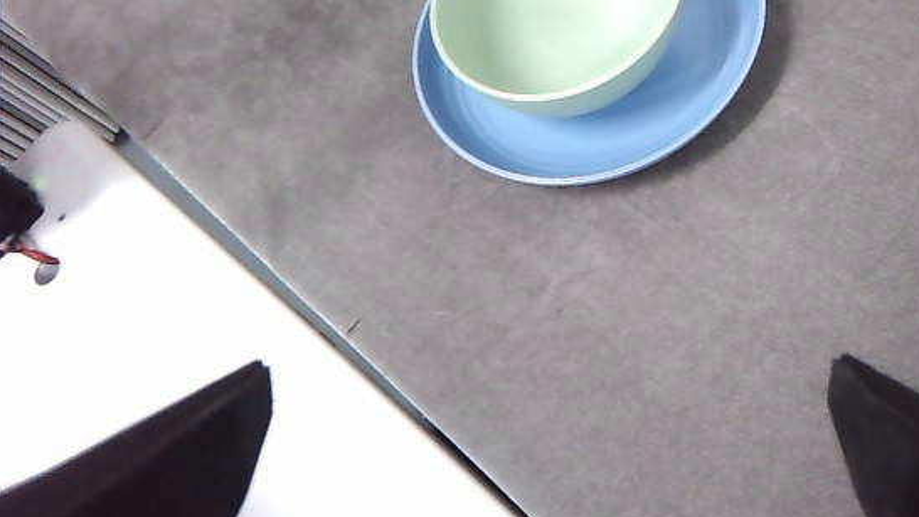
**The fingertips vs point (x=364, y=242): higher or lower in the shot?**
lower

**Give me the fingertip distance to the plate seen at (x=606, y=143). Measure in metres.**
0.288 m

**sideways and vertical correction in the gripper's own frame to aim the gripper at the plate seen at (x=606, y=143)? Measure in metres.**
right by 0.030 m, down by 0.046 m

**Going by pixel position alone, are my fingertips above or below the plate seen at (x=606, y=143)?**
below

